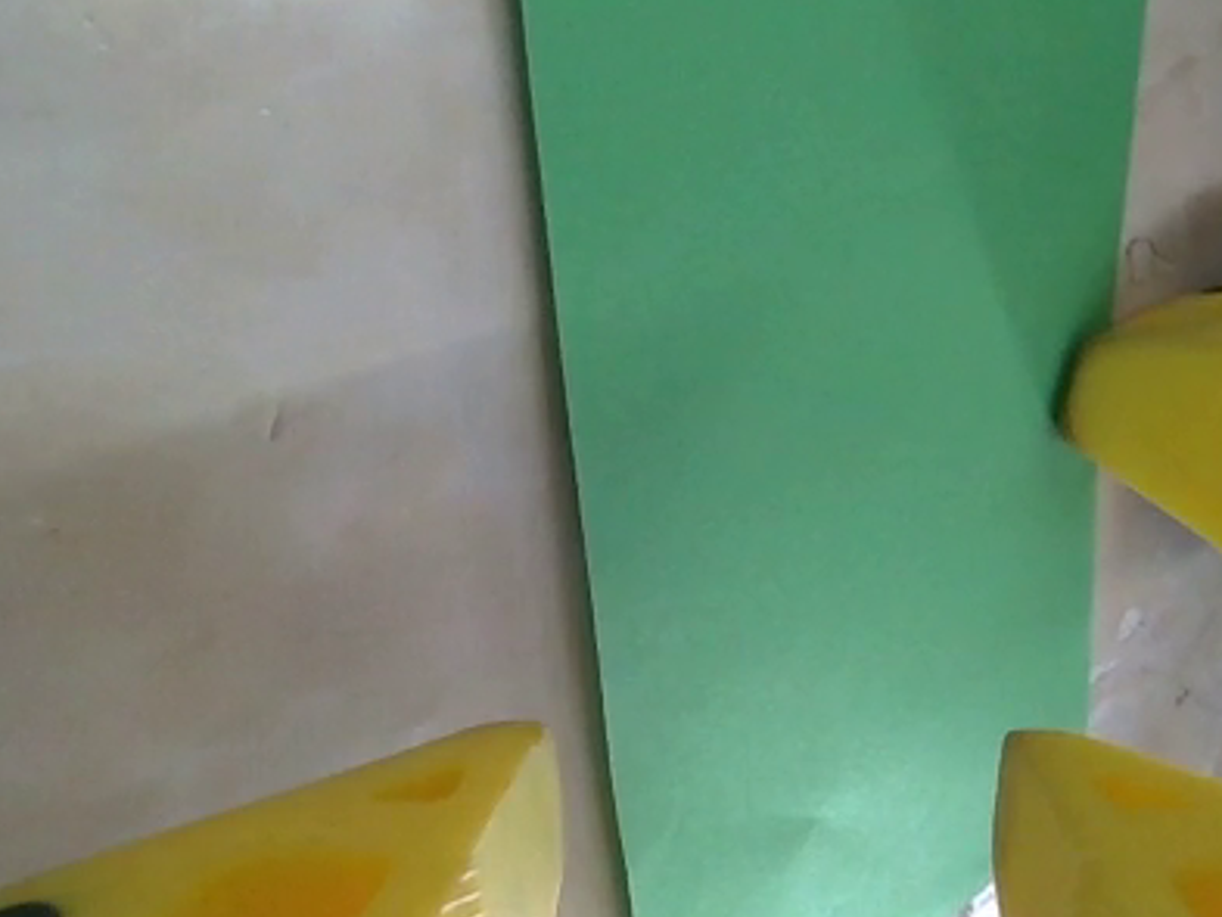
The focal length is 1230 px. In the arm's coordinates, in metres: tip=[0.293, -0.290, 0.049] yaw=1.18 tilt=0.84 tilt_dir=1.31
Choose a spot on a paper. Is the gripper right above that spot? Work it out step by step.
Paper: at (819, 209)
Where the gripper would land: (520, 623)
Error right in the picture ≈ 0.039 m
Error up in the picture ≈ 0.033 m
Picture right, in the arm's axes = (cos(yaw), sin(yaw)) = (cos(1.18), sin(1.18)) = (0.381, 0.925)
Picture up, in the arm's axes = (-sin(yaw), cos(yaw)) = (-0.925, 0.381)
Move = error right * picture right + error up * picture up = 0.039 * (0.381, 0.925) + 0.033 * (-0.925, 0.381) = (-0.016, 0.049) m
New position = tip + move = (0.293, -0.290) + (-0.016, 0.049) = (0.277, -0.241) m
Length of the move = sqrt((-0.016)^2 + 0.049^2) = 0.052 m
Lined up (within 0.02 m)? 0.052 >= 0.02, so no
